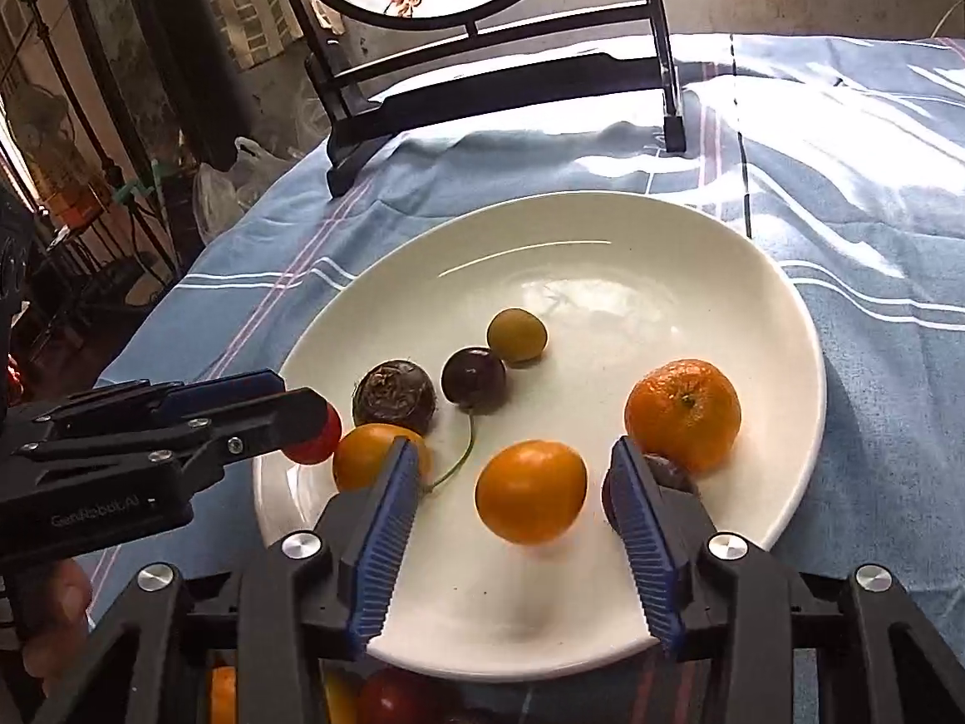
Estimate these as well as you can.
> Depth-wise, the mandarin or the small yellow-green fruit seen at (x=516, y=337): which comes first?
Depth-wise, of the mandarin and the small yellow-green fruit seen at (x=516, y=337), the nearer is the mandarin.
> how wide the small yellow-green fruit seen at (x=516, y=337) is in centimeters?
The physical width of the small yellow-green fruit seen at (x=516, y=337) comes out to 2.9 centimetres.
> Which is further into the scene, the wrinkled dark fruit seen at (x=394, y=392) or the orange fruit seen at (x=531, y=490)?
In this photo, of the wrinkled dark fruit seen at (x=394, y=392) and the orange fruit seen at (x=531, y=490), the more distant one is the wrinkled dark fruit.
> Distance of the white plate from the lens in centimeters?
The range from the camera to the white plate is 25.0 centimetres.
